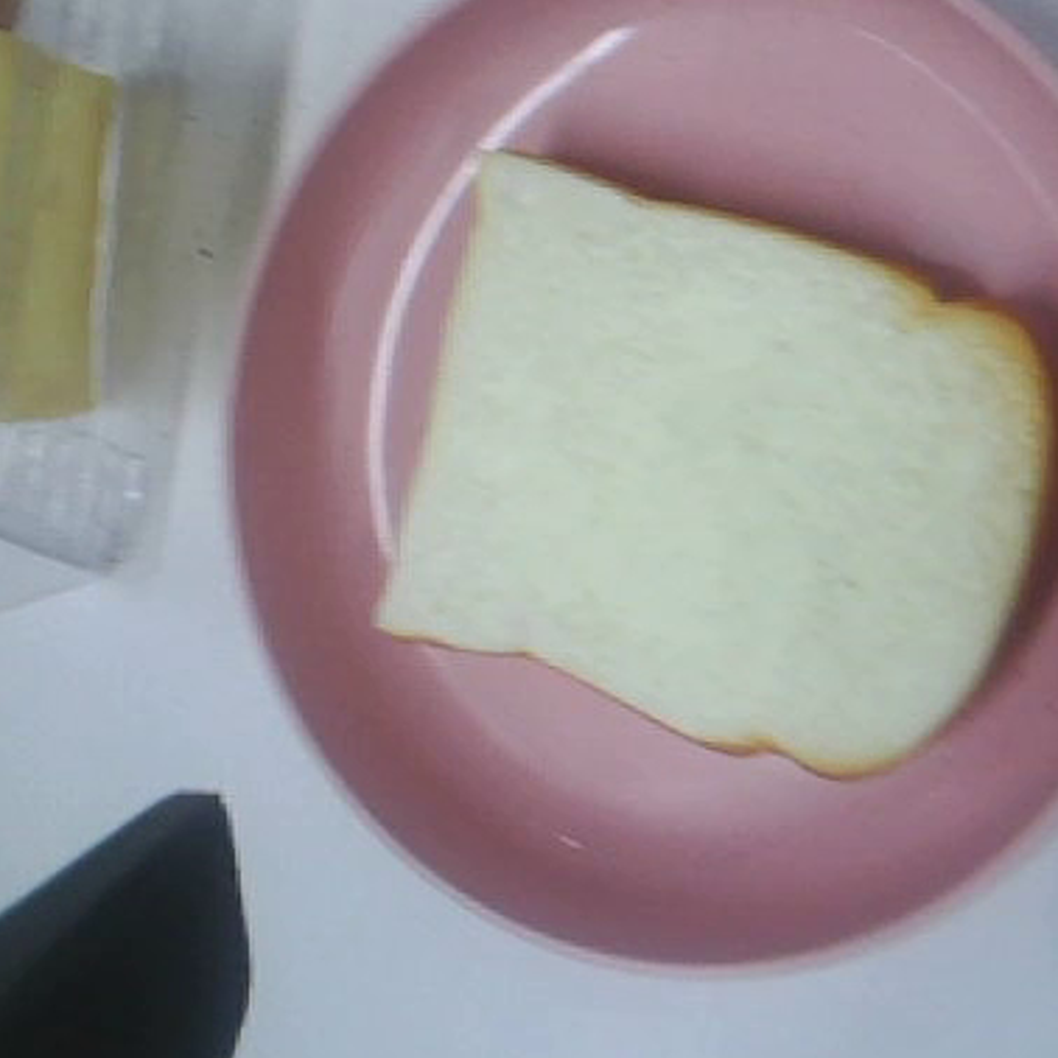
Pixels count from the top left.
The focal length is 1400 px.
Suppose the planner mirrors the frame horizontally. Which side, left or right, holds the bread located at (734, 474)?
Left.
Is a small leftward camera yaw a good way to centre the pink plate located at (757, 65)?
No.
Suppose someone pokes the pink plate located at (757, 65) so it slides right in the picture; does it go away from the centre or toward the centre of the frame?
Away from the centre.
